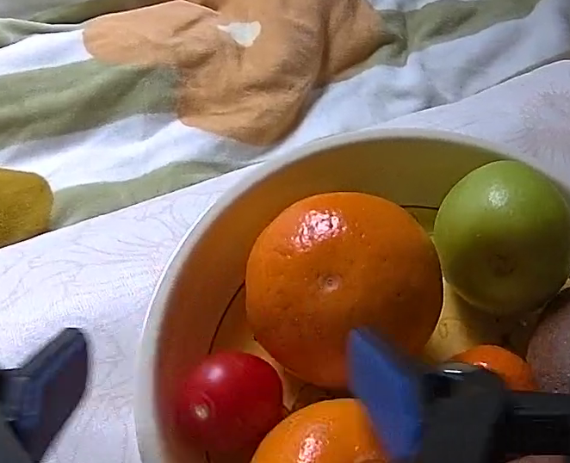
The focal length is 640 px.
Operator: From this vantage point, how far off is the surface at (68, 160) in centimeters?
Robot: About 47.7cm.
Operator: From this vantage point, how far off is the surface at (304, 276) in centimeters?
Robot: About 18.2cm.
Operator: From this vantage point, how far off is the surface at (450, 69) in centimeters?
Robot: About 58.3cm.
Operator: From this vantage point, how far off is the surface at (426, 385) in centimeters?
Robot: About 10.5cm.
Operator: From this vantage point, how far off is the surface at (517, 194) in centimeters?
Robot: About 20.6cm.
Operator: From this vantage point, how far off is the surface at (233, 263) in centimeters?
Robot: About 21.2cm.
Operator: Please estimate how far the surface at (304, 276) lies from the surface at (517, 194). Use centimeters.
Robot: About 8.0cm.
